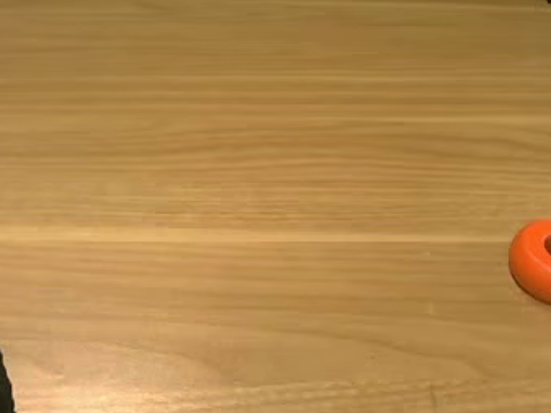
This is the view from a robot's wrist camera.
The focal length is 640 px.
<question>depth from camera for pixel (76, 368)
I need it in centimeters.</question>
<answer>approximately 25.6 centimeters</answer>
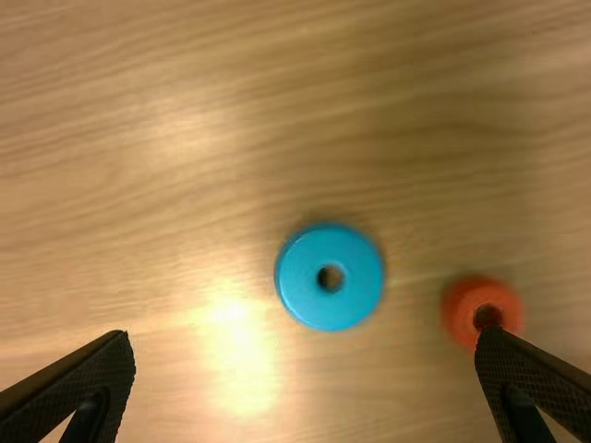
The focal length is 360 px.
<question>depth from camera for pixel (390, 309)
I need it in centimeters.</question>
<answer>approximately 21.6 centimeters</answer>
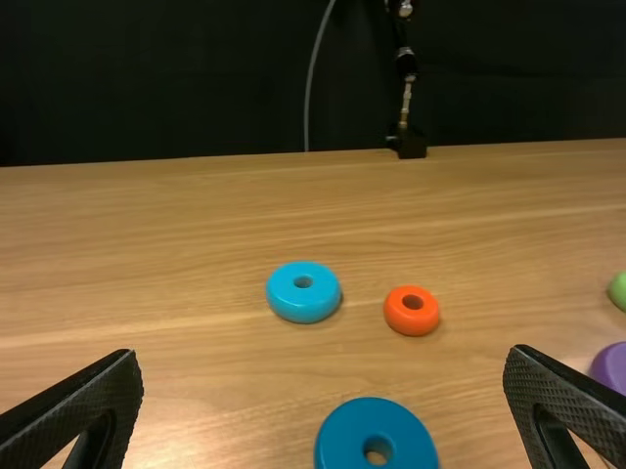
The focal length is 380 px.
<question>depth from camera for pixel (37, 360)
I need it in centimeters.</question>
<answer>approximately 26.6 centimeters</answer>
